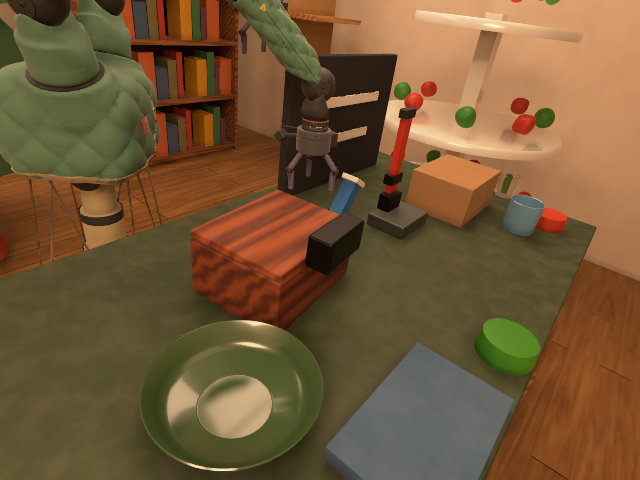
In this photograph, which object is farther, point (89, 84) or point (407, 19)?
point (407, 19)

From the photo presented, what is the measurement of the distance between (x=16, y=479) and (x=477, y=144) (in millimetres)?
1783

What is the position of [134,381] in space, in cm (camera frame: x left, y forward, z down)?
(29.6, 63.1, 22.6)

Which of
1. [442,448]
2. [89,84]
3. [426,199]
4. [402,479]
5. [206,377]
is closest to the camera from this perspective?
[402,479]

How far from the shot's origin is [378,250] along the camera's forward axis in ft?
3.488

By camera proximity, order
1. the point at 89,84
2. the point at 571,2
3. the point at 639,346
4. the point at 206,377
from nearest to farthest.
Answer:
the point at 206,377, the point at 89,84, the point at 639,346, the point at 571,2

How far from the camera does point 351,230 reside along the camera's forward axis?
73.5 cm

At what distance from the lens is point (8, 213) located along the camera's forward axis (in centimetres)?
250.7

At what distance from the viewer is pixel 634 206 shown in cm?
258.8

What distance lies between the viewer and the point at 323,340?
75.6 centimetres

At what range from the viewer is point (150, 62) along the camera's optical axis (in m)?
3.062

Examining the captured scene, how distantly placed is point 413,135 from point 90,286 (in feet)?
4.812

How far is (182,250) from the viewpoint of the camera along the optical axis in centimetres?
95.6

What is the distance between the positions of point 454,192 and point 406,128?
26.9 centimetres

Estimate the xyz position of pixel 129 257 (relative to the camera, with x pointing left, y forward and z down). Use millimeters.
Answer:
(437, 908, 40)

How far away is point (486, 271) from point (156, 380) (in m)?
0.823

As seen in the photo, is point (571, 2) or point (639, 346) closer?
point (639, 346)

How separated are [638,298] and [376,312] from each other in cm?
254.8

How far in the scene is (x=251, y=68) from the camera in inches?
169.76

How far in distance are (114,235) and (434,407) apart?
1105 millimetres

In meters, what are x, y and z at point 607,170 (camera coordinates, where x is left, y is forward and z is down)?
(-1.898, 2.614, -0.459)

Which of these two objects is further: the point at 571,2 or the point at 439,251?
the point at 571,2

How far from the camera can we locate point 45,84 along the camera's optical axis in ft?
2.942
